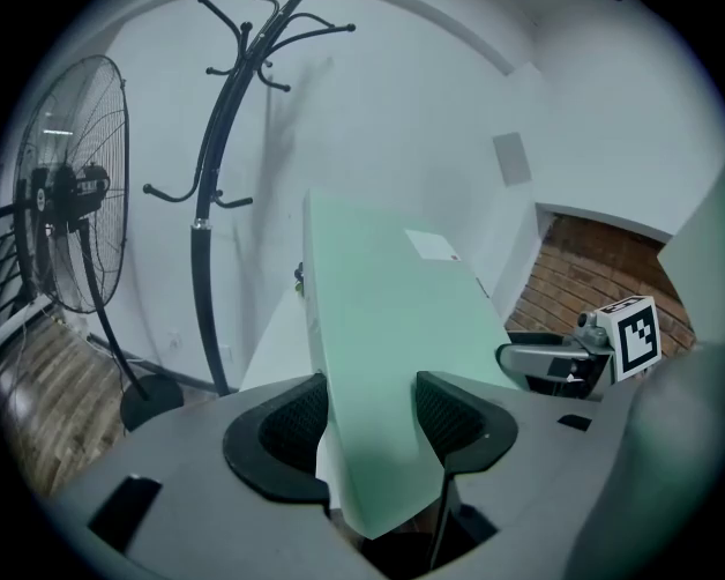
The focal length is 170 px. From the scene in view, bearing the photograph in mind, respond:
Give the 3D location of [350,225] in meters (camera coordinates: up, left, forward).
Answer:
(0.054, 0.010, 0.140)

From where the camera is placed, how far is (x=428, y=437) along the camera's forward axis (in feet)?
0.238

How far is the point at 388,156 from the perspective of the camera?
50.6 cm

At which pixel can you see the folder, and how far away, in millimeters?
(387, 328), 110 millimeters

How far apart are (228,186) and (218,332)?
576 mm

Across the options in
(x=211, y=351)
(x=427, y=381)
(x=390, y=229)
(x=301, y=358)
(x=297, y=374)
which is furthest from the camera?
(x=211, y=351)

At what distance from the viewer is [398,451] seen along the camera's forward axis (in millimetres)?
76

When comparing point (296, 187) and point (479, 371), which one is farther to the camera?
point (296, 187)

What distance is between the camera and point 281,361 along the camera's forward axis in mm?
333

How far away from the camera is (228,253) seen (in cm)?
52.6

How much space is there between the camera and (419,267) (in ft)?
0.475

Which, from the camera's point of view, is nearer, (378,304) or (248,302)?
(378,304)

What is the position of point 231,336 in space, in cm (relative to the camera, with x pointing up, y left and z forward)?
(-20.2, 56.6, 64.4)

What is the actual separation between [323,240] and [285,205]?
50.6cm

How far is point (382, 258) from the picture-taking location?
0.135m

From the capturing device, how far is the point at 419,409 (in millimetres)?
88

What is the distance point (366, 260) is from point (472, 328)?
10.8 centimetres

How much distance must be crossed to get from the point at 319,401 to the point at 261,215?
61.1 centimetres
